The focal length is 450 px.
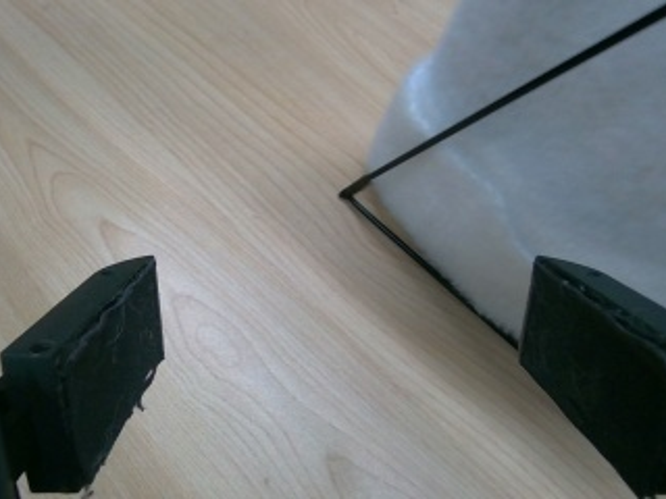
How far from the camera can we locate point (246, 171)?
0.828ft

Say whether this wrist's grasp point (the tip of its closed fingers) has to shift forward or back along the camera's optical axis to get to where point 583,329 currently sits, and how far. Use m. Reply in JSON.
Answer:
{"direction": "back", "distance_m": 0.036}

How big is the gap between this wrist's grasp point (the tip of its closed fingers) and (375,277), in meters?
0.118

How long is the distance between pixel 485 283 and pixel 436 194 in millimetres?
46

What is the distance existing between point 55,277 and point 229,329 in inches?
3.32

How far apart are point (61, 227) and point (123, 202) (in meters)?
0.032

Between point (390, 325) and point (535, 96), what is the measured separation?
113mm

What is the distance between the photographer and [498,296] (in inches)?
8.10

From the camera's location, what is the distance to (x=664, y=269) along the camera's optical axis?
0.532ft

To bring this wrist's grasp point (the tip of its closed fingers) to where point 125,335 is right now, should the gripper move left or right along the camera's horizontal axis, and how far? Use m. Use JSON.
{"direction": "left", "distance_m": 0.036}

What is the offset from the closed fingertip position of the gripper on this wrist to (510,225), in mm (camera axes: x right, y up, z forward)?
(69, 16, 71)

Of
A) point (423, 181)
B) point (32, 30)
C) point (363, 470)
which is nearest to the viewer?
point (363, 470)

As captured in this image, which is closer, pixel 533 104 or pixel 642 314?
pixel 642 314

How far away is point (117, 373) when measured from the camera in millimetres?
71

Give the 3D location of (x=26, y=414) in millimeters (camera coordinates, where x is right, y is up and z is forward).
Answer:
(-41, -22, 58)

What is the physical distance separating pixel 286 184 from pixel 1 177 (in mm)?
149

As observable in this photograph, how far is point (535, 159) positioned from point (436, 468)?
0.420ft

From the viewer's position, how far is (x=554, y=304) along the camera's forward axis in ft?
0.272

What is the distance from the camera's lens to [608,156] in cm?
15.7

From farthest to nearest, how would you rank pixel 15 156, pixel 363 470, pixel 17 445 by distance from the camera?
pixel 15 156
pixel 363 470
pixel 17 445

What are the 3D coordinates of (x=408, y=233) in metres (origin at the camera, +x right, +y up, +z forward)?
(0.039, 0.008, 0.236)

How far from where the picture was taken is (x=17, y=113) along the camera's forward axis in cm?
24.8

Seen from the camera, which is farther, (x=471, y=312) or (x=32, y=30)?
(x=32, y=30)

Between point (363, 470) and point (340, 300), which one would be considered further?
point (340, 300)

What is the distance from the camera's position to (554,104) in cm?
16.0

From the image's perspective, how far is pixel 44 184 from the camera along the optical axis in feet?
0.739

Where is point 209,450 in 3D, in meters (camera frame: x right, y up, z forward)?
(-0.049, -0.079, 0.174)
